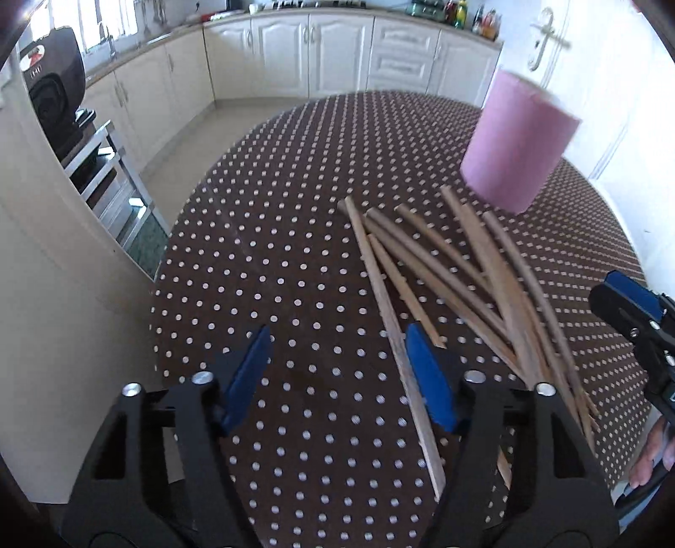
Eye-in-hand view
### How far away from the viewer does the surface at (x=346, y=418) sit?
Roughly 0.114 meters.

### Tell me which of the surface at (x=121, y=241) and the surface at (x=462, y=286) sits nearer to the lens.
That's the surface at (x=462, y=286).

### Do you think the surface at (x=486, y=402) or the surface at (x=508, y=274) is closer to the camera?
Looks like the surface at (x=486, y=402).

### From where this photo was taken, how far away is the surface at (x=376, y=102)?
That's 0.294 meters.

